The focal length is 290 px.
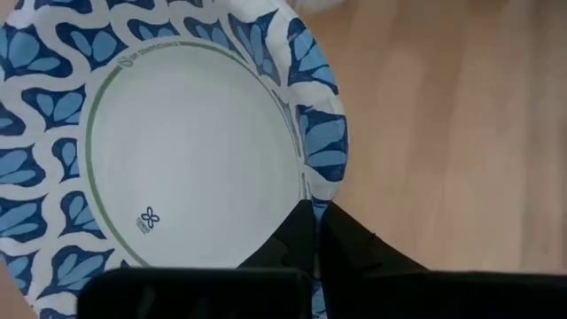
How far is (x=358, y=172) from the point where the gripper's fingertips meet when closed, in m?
0.169

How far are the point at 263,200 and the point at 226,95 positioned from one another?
5.6 cm

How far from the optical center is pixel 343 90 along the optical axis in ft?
0.953

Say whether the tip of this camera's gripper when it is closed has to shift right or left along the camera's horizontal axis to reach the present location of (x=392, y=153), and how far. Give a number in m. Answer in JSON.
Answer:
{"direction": "right", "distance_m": 0.094}

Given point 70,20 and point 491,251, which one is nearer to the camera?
point 70,20

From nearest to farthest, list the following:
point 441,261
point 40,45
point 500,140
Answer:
1. point 40,45
2. point 441,261
3. point 500,140

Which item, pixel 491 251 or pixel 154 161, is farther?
pixel 491 251

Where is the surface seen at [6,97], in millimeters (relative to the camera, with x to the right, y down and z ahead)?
(-126, -29, 128)

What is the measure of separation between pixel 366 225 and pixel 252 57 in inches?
7.38

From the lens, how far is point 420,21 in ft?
1.122

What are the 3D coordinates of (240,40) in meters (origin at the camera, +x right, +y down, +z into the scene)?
(-0.019, -0.052, 0.122)

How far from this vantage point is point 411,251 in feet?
0.845

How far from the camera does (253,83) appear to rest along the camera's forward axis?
136mm

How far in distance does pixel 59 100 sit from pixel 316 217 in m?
0.138

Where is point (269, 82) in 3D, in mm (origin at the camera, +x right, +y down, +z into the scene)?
(-7, -34, 122)

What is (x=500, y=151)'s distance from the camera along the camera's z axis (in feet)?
1.025

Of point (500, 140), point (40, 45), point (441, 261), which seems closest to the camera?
point (40, 45)

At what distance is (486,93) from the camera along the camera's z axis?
0.332 m

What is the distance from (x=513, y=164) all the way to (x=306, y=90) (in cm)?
32.4

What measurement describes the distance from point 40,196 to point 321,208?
0.462 feet

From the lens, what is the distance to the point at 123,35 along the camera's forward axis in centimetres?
13.6

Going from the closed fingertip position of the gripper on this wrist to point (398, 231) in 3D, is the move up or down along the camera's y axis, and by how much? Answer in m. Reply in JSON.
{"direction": "down", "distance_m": 0.044}

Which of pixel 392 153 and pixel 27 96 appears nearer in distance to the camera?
pixel 27 96

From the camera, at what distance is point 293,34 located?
0.098 metres

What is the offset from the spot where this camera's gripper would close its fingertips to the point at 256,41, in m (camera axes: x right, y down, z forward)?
(-0.021, -0.066, 0.000)

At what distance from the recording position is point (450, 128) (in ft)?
1.005

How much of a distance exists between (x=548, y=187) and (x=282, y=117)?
0.346 metres
